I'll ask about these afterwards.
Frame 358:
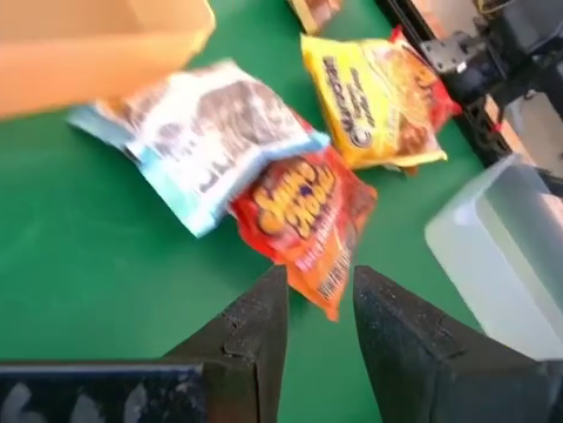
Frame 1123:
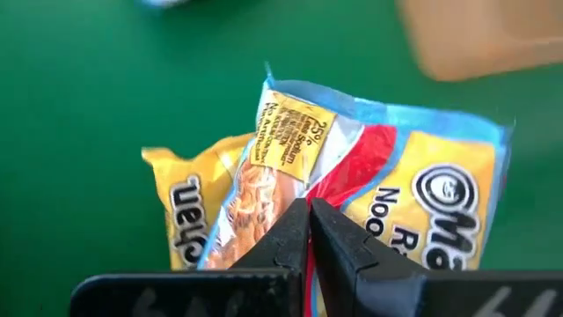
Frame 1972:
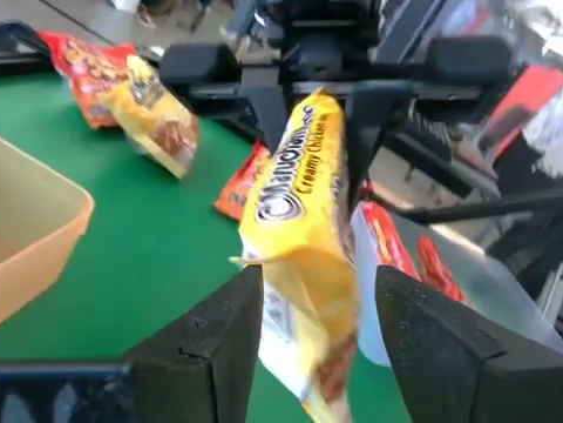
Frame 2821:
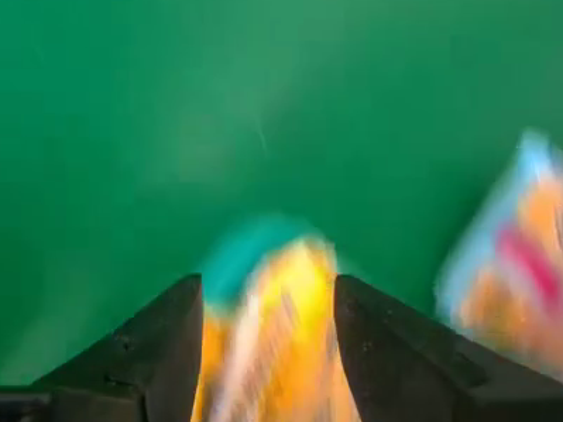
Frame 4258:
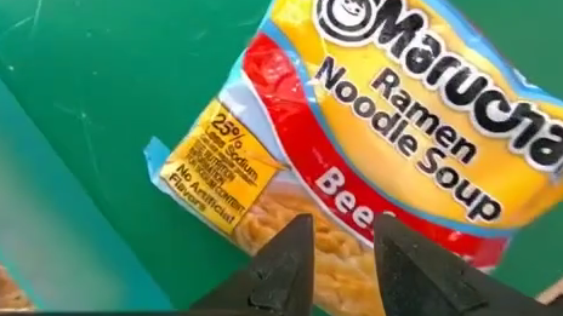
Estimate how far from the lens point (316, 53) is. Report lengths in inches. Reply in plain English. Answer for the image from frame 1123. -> Looks like 8.0 inches.
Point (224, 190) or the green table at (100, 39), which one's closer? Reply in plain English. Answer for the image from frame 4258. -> The nearer one is point (224, 190).
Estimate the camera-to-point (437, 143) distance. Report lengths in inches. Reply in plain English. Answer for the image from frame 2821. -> I'd say 11.9 inches.
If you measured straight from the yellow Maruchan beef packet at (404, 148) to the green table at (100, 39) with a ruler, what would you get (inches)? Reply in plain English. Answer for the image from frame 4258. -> They're about 5.3 inches apart.
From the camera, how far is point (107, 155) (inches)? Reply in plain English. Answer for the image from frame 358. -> Somewhere near 9.9 inches.
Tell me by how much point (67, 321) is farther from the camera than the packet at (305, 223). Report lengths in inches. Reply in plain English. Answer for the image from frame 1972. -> 5.0 inches behind.
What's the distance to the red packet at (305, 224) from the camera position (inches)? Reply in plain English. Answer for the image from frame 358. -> The red packet at (305, 224) sits about 10.4 inches away.
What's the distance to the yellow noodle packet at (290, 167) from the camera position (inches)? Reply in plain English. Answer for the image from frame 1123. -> Maybe 4.4 inches.
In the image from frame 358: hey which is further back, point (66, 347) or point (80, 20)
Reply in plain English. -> point (80, 20)
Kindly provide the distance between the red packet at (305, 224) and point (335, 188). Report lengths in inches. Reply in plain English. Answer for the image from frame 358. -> Roughly 1.8 inches in a straight line.
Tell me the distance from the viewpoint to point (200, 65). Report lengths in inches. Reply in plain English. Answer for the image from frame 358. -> Close to 12.8 inches.
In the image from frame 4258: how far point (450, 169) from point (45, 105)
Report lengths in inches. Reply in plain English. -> It comes to 6.5 inches.
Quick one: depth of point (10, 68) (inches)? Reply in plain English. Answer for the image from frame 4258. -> 6.9 inches.
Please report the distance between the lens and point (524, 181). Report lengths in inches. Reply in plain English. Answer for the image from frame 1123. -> I'd say 8.8 inches.
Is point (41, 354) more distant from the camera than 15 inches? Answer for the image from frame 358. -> No.
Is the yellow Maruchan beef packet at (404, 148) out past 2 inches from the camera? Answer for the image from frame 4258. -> Yes.
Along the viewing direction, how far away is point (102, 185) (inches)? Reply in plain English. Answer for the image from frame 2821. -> Depth: 9.0 inches.
